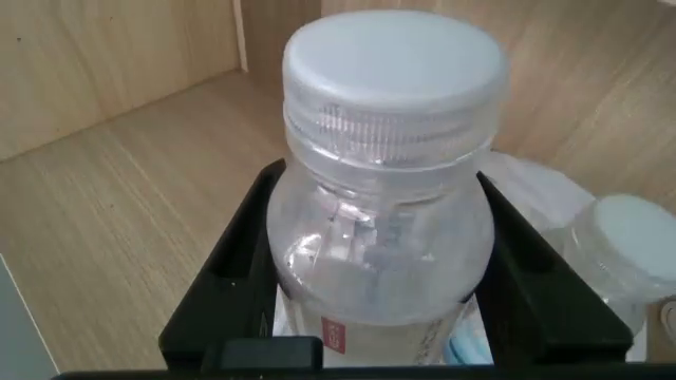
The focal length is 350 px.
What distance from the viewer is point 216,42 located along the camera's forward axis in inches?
16.27

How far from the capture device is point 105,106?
379mm

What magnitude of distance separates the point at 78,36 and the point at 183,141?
134 millimetres

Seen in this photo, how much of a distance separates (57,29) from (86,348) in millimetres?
280

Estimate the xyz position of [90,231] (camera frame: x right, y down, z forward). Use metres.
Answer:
(-0.206, 0.036, 0.284)

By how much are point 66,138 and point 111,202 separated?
105 mm

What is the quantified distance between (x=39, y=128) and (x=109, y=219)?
0.494ft

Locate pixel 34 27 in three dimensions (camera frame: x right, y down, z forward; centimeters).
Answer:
(-26.6, -14.1, 30.0)

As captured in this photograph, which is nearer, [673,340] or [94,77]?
[673,340]

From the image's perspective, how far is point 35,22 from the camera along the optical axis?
298mm

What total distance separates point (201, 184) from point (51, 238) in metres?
0.123

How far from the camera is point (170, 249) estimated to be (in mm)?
282

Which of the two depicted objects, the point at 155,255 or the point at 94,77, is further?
the point at 94,77

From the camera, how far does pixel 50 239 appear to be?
276 mm

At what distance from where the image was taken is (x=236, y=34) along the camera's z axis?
42.4 cm

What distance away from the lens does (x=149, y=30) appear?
0.363m

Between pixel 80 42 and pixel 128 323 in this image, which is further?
pixel 80 42

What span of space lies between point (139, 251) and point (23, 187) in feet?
0.436

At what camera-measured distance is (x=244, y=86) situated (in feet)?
1.411

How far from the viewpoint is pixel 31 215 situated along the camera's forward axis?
0.287 m

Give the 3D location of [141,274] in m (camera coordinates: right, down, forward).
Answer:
(-0.152, 0.068, 0.266)
